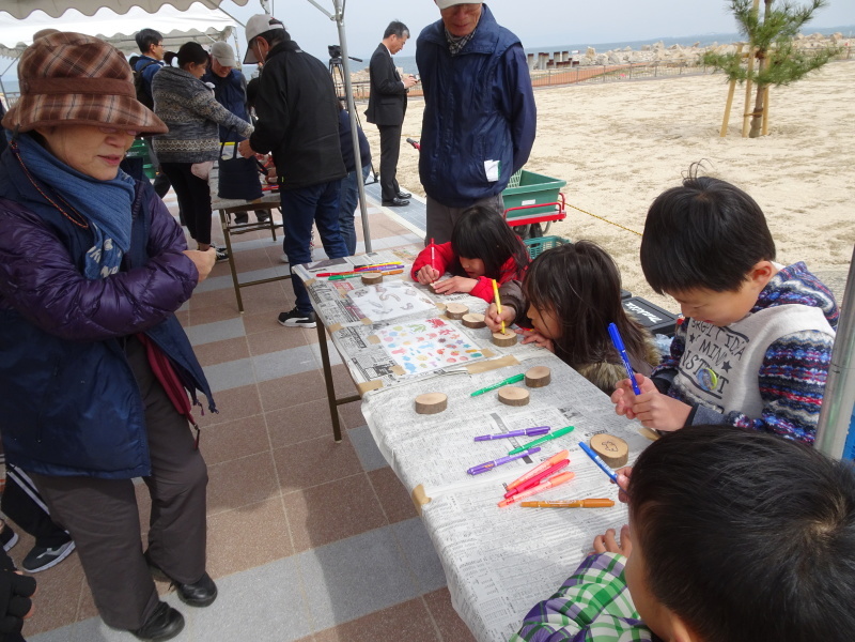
(1) Which one's nearer, the purple marker pen @ x=516, y=433 or the paper with drawings @ x=428, y=345? Tell me briefly.
Solution: Looks like the purple marker pen.
(2) Which has the larger depth value, the point at x=277, y=458 or the blue scarf? Answer in a sentence.
Solution: The more distant is the point at x=277, y=458.
(3) Based on this photo, what's the distance between the blue marker pen @ x=623, y=355 and the purple marker pen @ x=516, y=433? Answer in a sentence.
Solution: It comes to 0.9 feet.
(4) State how much farther from the camera the black trousers @ x=121, y=520 is than the point at x=569, y=430. Answer in a sentence.
Solution: That's about 0.7 feet.
(5) hey which is further back, the point at x=328, y=447 or the point at x=771, y=304
Answer in a sentence.
Solution: The point at x=328, y=447 is more distant.
(6) For this image, is the blue marker pen @ x=623, y=355 less than 1.9 feet away from the camera?
Solution: nope
(7) The black trousers @ x=121, y=520 and the paper with drawings @ x=428, y=345: distance? Tell me briefly.
Solution: 2.4 feet
